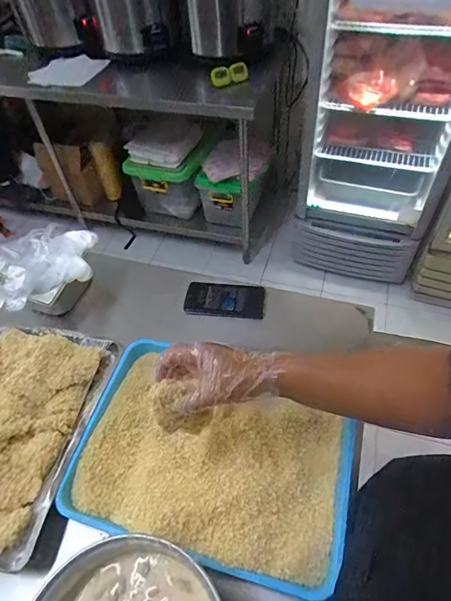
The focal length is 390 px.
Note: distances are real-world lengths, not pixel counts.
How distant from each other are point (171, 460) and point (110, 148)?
167.0 cm

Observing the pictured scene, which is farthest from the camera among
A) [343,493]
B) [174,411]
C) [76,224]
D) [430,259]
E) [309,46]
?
[76,224]

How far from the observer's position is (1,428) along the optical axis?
2.053 ft

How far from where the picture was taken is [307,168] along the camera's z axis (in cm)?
162.1

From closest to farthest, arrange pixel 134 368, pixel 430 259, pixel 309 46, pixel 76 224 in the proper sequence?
pixel 134 368 < pixel 309 46 < pixel 430 259 < pixel 76 224

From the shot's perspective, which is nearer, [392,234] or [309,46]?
[309,46]

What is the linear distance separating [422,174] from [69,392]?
4.745 feet

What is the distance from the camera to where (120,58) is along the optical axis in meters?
1.593

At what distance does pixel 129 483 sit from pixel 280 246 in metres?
1.434

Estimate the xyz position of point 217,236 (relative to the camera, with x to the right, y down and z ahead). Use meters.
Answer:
(-0.039, -0.318, 1.922)

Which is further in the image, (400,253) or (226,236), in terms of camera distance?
(226,236)

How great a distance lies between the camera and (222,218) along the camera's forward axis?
1846 mm

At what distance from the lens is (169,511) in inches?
21.21

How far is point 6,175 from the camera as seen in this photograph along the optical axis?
2082 mm

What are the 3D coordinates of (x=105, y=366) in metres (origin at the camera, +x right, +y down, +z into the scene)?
(-0.229, 0.124, 0.739)

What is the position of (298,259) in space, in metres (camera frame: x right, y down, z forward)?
(0.352, -0.198, 1.868)

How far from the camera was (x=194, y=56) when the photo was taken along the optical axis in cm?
152.5

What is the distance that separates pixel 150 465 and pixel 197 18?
151.7 cm

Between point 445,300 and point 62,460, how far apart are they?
1.621 meters

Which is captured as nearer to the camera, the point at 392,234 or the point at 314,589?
the point at 314,589

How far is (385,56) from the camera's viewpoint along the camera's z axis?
4.098ft

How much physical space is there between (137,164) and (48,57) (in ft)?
1.969

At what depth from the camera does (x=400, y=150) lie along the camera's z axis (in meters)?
1.535
